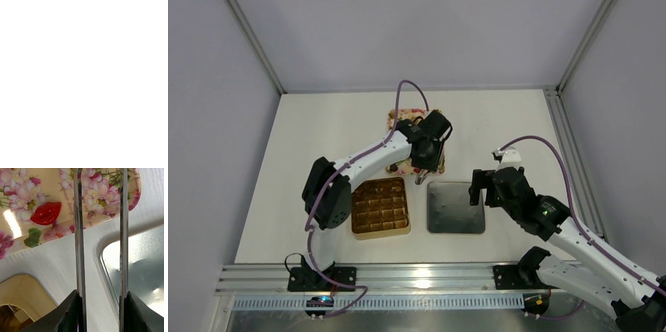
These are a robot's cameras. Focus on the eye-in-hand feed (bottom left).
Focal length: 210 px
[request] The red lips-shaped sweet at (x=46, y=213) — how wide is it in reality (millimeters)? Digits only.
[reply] 19
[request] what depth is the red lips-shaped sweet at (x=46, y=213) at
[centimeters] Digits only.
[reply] 20.3
